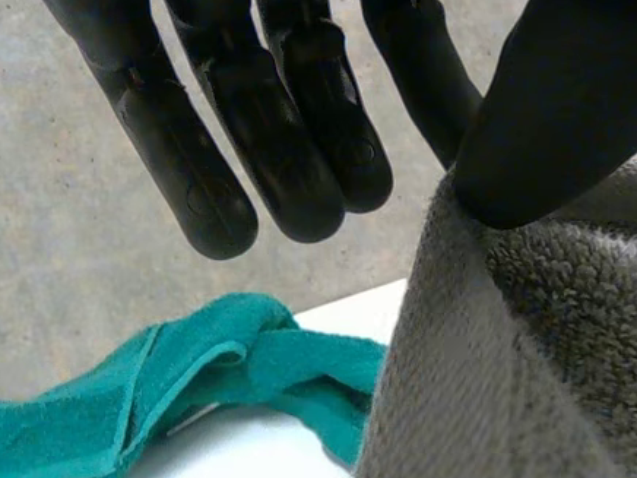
| the surface at 159,265 distance to camera | 62.0 centimetres |
| closer to camera (the surface at 278,297 vs the surface at 320,474) | the surface at 320,474 |
| the surface at 111,255 depth (from camera) | 61.4 centimetres |
| the surface at 279,290 camera depth | 63.7 centimetres |
| the surface at 78,54 depth | 57.4 centimetres |
